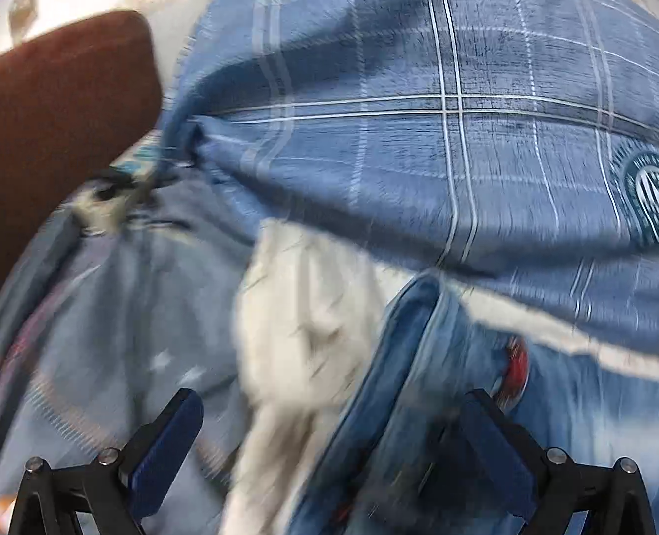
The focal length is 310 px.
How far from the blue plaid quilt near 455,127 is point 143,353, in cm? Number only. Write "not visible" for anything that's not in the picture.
32.5
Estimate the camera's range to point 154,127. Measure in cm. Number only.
59.5
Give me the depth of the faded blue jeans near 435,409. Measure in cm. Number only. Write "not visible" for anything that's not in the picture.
19.4
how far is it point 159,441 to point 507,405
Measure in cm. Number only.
23.8
